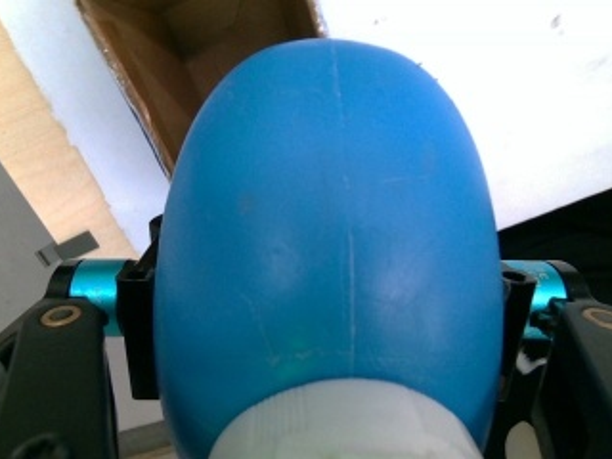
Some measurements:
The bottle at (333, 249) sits 6.4 centimetres from the camera.
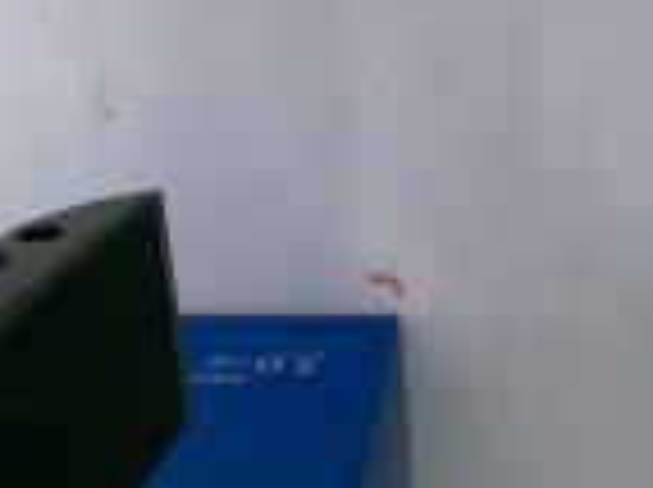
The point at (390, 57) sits 27.9 centimetres from the camera.
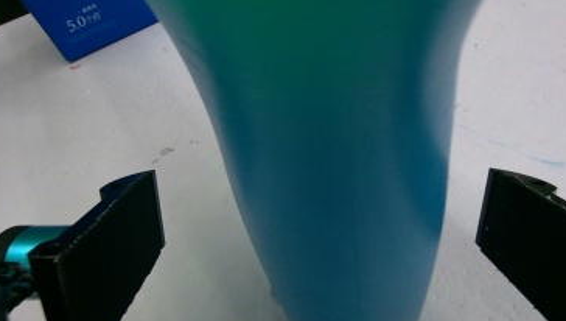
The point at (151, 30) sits 36.1 centimetres from the camera.
